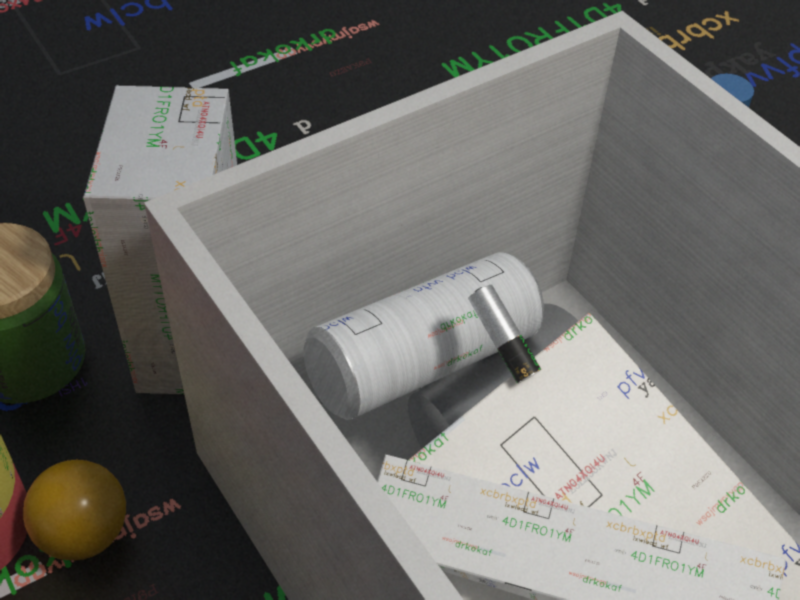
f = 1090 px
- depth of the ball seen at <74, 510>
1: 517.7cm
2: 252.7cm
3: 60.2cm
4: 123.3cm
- 3
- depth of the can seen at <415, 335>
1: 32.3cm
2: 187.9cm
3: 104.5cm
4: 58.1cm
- 4
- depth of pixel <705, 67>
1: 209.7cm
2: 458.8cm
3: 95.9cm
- 3
